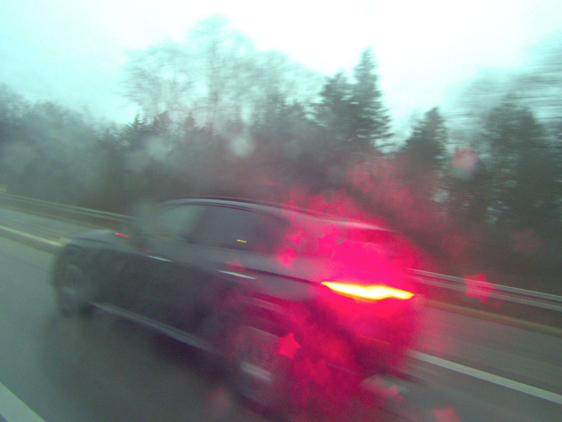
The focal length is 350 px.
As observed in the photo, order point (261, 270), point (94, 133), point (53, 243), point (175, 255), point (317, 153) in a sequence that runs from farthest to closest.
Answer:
point (317, 153), point (94, 133), point (53, 243), point (175, 255), point (261, 270)

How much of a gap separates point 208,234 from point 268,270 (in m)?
0.75

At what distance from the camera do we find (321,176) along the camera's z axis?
221 feet

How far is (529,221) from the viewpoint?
987 inches

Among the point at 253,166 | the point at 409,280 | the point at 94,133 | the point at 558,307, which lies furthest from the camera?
the point at 253,166

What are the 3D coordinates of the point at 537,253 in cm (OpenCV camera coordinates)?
(1846, 291, 2431)

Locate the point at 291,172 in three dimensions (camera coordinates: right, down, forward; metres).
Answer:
(1.17, -3.89, 37.06)

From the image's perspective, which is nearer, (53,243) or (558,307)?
(558,307)

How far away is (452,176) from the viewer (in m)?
14.1

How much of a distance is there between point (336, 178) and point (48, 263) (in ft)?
101

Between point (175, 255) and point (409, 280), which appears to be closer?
point (409, 280)

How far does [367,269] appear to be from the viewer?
2155 millimetres

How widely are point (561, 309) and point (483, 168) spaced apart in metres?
25.3

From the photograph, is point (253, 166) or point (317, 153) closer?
point (253, 166)

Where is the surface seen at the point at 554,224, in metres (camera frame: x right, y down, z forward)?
(20.21, 0.99, 25.01)

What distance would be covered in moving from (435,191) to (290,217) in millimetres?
13337

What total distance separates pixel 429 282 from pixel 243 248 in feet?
5.89

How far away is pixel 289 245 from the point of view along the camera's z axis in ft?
10.1

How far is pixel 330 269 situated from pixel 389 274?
40cm

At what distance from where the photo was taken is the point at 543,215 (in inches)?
943

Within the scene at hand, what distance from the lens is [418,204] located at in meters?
15.0

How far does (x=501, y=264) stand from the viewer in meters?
12.1

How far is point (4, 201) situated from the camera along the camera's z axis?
74.7 ft
